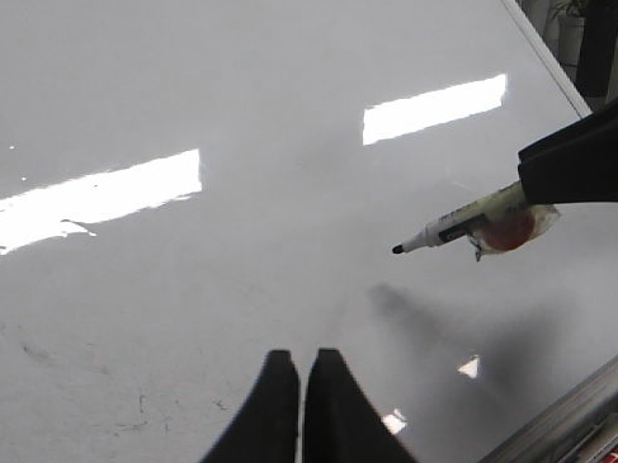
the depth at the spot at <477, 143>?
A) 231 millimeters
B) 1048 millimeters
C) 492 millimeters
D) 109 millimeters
C
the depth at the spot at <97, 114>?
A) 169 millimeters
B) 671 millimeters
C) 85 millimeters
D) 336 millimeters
D
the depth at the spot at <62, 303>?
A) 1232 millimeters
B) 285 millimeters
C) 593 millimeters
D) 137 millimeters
B
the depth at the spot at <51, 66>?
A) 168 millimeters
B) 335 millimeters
B
